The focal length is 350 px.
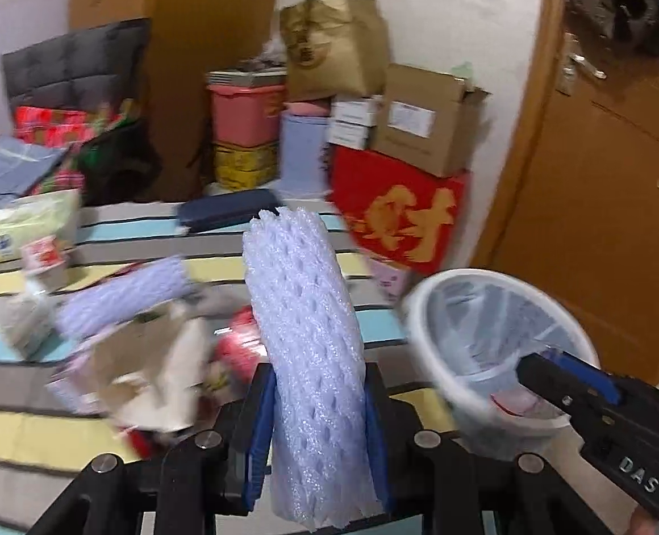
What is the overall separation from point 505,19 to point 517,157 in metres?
0.41

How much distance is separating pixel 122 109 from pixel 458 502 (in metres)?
0.90

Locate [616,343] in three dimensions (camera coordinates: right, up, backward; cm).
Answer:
(96.3, -24.0, -85.3)

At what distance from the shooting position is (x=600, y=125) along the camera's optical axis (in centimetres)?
66.4

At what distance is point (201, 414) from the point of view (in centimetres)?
18.8

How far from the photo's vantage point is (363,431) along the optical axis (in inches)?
3.72

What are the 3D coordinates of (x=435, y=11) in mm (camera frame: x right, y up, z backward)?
(317, 762, -797)

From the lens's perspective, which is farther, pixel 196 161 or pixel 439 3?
pixel 196 161

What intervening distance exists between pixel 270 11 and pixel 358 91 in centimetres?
60.4

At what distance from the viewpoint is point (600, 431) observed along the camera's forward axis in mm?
94

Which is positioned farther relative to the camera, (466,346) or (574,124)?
(574,124)

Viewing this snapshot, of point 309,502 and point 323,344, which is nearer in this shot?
point 309,502

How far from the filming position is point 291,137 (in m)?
1.04

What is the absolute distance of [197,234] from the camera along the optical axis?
42.2 cm

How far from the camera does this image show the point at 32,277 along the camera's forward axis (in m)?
0.27

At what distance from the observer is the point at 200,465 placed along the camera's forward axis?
0.209 feet

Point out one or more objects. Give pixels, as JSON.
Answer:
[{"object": "white foam net sleeve", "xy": [303, 338]}]

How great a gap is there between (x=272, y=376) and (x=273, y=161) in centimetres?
112.8
